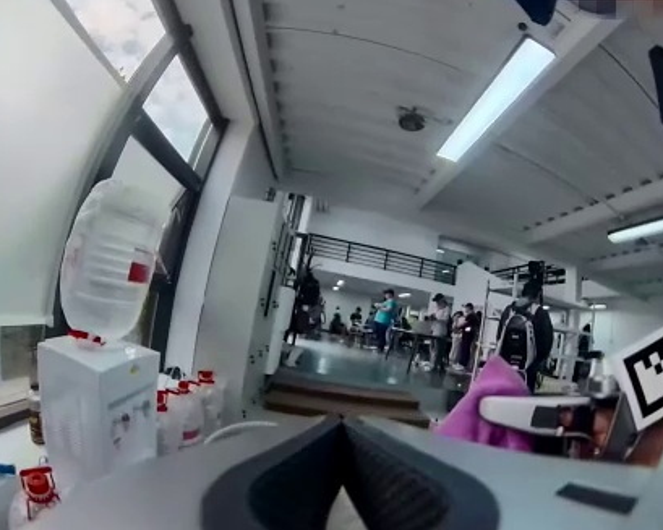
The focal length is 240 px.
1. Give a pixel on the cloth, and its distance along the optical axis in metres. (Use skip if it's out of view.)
<490, 380>, 0.2 m
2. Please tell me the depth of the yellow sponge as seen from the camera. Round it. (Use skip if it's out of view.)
skip
